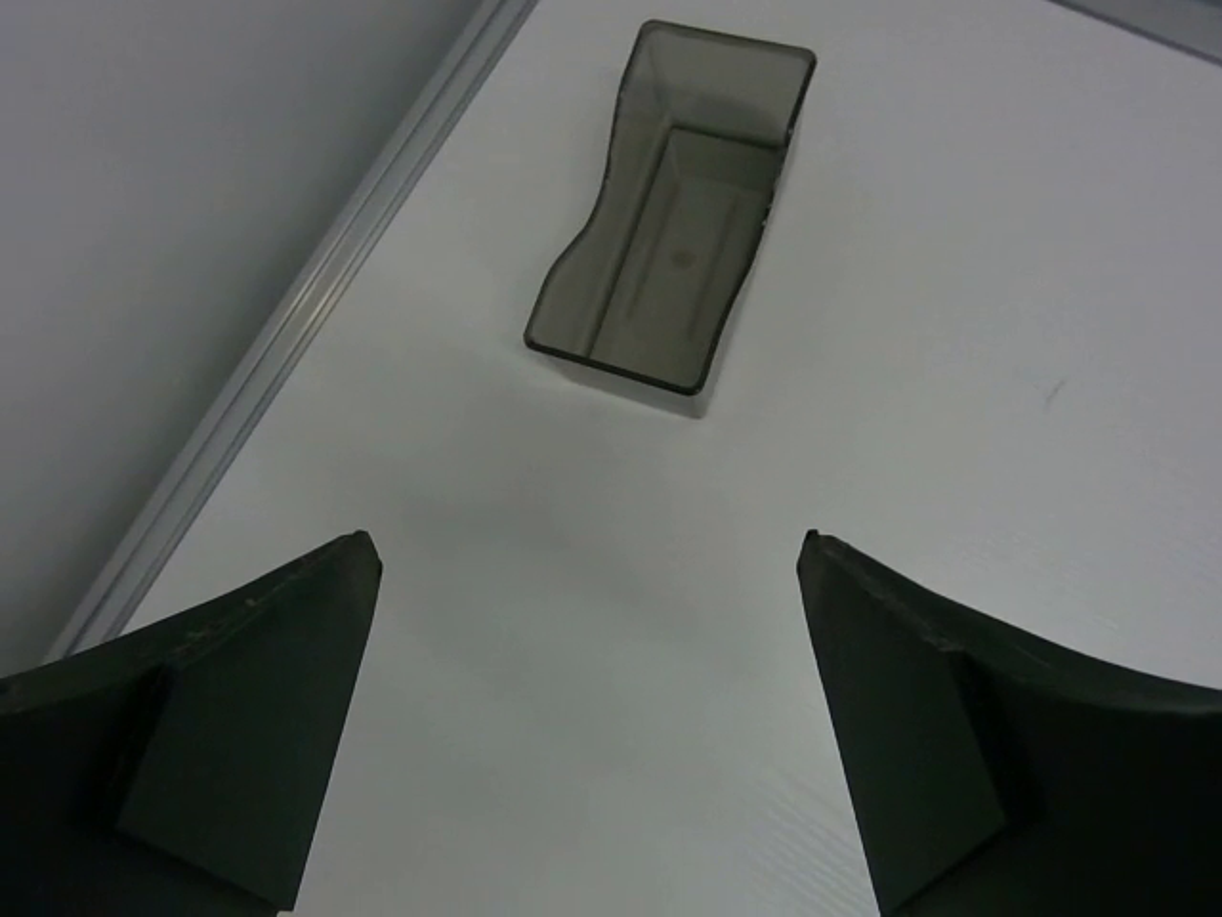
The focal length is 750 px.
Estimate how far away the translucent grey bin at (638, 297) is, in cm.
37.0
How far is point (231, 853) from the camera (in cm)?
9.4
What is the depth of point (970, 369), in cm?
34.6
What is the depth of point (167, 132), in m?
0.385
